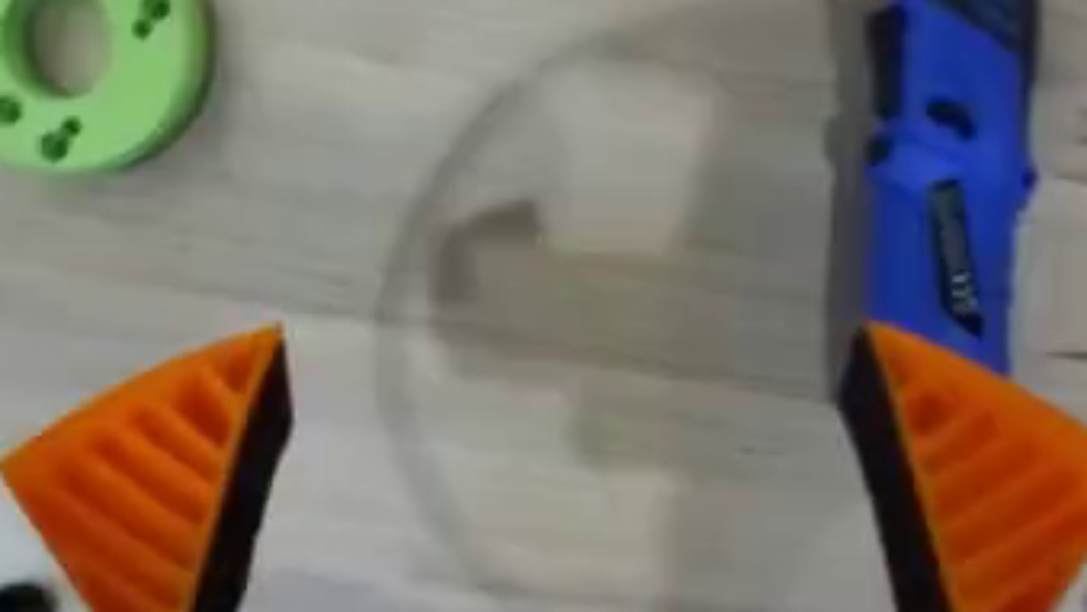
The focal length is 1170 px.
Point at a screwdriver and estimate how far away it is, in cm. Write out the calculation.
Pixel: (947, 97)
Edge pixels: (875, 98), (1032, 102)
Size in the image = sqrt((1032 - 875)**2 + (102 - 98)**2) = 157 px
True size ~ 4.8 cm
Distance from the camera = focal length * true size / size in the image = 1170 * 4.8 / 157 = 35.8 cm
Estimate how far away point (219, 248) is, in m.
0.41
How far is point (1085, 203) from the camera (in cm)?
40.8
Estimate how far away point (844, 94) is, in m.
0.40
